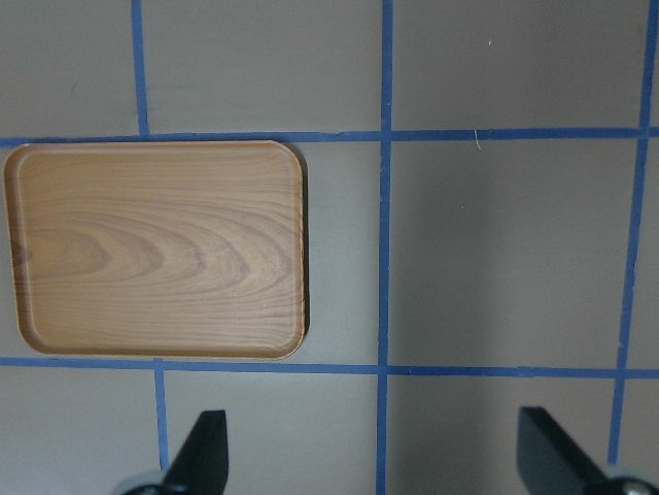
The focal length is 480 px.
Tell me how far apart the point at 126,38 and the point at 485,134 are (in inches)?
14.28

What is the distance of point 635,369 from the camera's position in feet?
1.581

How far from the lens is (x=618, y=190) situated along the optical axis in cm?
45.7

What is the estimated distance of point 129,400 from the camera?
0.525 meters

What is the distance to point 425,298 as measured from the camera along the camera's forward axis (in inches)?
19.12

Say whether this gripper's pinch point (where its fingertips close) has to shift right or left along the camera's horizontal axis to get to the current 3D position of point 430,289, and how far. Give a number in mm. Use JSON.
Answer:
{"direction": "right", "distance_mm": 87}

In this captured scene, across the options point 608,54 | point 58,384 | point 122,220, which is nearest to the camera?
point 608,54

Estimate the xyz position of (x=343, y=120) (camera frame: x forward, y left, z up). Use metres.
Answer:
(0.465, -0.009, 0.123)

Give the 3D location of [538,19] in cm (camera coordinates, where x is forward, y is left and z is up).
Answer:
(43.8, -18.8, 21.0)

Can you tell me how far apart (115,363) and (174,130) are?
0.259m

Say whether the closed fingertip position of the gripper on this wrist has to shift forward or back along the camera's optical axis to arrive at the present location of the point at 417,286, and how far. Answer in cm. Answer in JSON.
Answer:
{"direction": "forward", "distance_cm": 32.4}

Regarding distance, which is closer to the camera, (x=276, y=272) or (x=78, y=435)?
(x=276, y=272)

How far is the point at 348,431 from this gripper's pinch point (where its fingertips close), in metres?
0.380

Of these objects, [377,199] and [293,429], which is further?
[293,429]

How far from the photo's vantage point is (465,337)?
0.489 m

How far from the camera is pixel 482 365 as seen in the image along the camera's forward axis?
492 mm

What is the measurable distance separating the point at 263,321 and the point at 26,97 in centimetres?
33.1

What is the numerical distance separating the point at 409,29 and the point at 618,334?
36.4cm

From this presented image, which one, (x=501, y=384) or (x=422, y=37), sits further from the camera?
(x=501, y=384)

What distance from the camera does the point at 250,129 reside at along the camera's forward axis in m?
0.472

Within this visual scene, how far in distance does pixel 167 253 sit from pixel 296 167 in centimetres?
16.2

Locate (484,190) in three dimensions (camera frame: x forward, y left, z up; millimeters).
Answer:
(465, -147, 55)

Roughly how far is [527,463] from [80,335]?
19.78 inches

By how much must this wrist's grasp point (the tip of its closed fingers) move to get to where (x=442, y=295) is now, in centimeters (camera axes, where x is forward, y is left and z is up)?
(32.4, -9.8, 0.9)

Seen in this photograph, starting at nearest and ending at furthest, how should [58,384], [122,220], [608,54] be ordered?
[608,54]
[122,220]
[58,384]

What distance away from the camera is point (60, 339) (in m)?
0.518

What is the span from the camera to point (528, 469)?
139 mm
